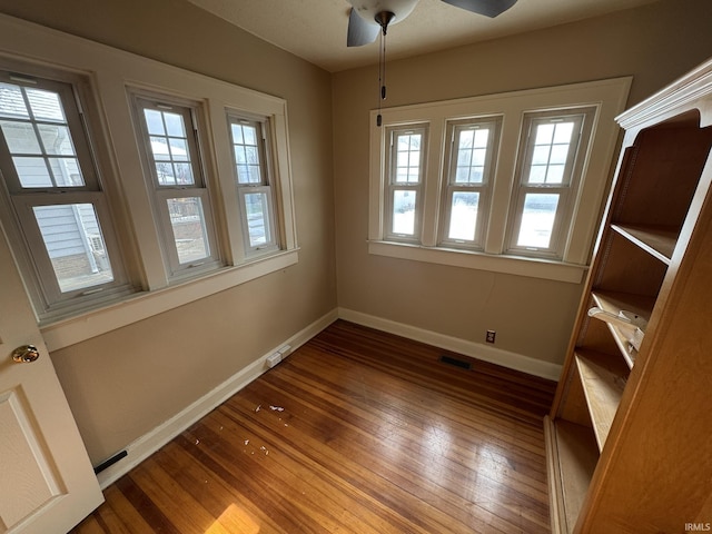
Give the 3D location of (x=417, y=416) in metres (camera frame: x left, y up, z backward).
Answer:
(-0.44, -1.07, -1.97)

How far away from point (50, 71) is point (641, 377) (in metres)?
2.54

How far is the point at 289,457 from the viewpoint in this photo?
1.68 m

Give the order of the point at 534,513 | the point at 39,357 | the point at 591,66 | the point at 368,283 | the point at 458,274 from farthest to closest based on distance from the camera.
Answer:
the point at 368,283 → the point at 458,274 → the point at 591,66 → the point at 534,513 → the point at 39,357

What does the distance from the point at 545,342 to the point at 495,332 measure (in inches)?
14.6

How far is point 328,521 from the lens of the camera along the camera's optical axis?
1.36 m

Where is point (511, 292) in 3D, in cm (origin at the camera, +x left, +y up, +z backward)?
(-130, -21, -231)

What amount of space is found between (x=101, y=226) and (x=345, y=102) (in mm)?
2199

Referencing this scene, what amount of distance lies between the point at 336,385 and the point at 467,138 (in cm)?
231

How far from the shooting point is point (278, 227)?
2.44 metres

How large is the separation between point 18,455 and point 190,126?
5.92 ft

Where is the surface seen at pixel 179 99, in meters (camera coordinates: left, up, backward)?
(1.05, 1.00, -1.64)

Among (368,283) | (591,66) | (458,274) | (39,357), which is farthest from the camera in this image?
(368,283)

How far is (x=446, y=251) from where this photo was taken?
2.48 m

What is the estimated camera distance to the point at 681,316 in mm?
780

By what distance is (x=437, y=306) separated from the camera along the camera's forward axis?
269 cm

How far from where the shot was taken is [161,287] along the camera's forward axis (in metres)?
1.63

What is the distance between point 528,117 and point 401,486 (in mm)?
2566

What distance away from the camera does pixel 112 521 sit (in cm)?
137

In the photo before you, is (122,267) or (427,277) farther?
(427,277)

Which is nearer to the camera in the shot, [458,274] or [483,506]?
[483,506]

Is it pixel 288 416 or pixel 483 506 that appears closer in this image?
pixel 483 506

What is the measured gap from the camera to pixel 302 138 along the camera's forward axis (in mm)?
2465
